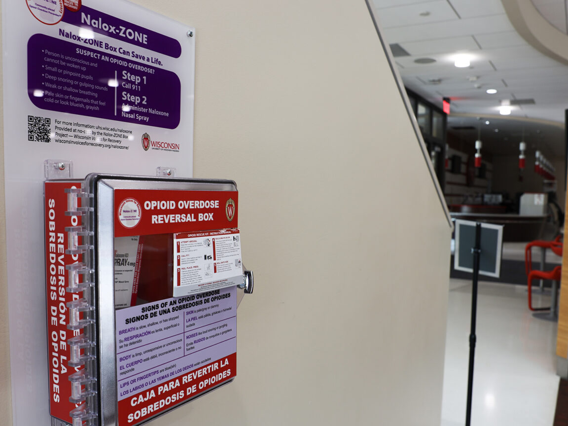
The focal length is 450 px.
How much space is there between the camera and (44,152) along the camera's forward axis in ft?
1.69

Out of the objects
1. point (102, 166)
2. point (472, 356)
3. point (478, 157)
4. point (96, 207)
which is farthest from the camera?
point (478, 157)

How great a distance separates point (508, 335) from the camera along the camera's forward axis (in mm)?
4287

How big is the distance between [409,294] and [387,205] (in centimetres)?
39

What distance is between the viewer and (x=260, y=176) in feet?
2.69

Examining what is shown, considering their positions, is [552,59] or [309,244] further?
[552,59]

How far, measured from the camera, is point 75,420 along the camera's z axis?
492 millimetres

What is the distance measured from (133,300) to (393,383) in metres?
1.14

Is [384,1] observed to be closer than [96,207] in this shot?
No

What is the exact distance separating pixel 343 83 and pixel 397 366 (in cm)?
93

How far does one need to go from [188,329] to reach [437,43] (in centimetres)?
589

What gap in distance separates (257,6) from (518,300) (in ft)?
19.6

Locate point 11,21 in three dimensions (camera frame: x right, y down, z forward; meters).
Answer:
(-0.28, -0.20, 0.49)

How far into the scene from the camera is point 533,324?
4657 mm

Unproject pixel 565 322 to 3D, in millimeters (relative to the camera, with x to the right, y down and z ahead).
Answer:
(2134, 831, 3325)

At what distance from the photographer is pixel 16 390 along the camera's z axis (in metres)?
0.51

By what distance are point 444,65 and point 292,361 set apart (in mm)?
6580

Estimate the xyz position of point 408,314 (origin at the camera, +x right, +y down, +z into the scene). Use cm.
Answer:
(43, 35, 153)

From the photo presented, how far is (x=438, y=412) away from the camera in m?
1.93

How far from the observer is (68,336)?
1.64 feet

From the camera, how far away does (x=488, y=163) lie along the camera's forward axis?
1991 cm

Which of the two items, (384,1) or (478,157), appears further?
(478,157)

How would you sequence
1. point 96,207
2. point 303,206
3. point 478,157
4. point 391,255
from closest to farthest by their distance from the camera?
point 96,207 → point 303,206 → point 391,255 → point 478,157
